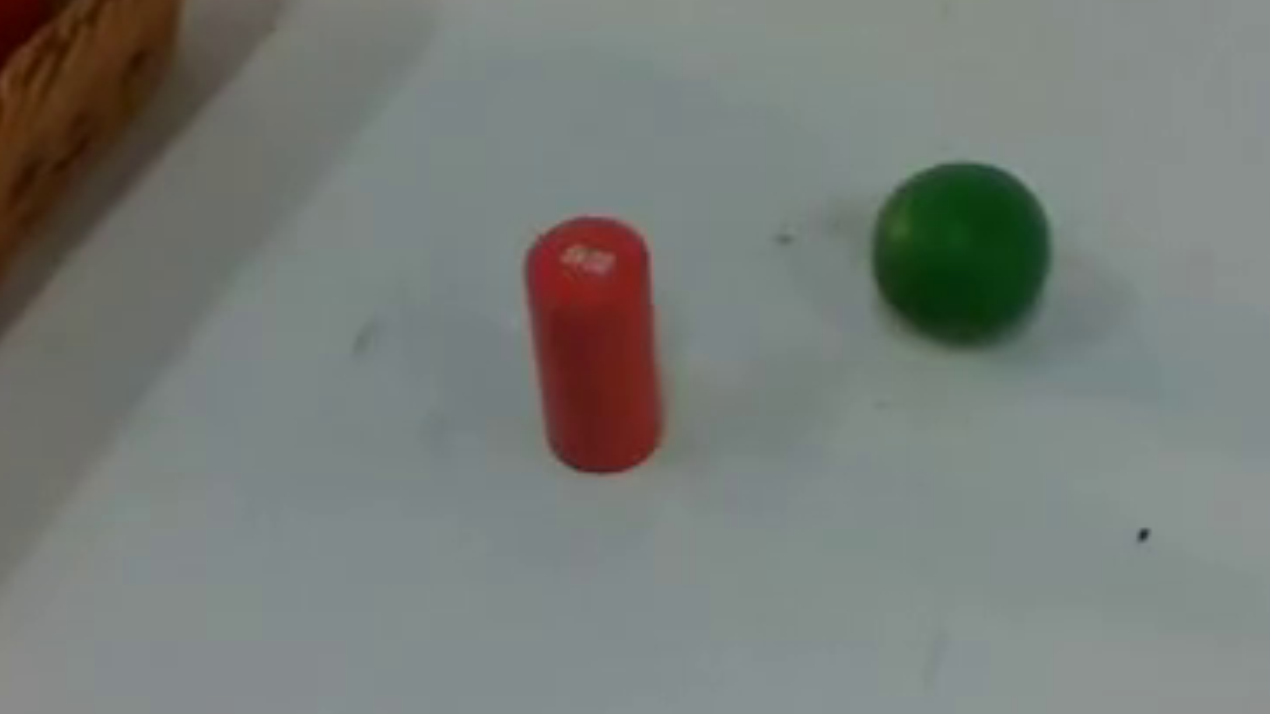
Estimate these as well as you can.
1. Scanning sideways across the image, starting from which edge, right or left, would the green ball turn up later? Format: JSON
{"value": "left"}
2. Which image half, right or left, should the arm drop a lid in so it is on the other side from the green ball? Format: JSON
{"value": "left"}
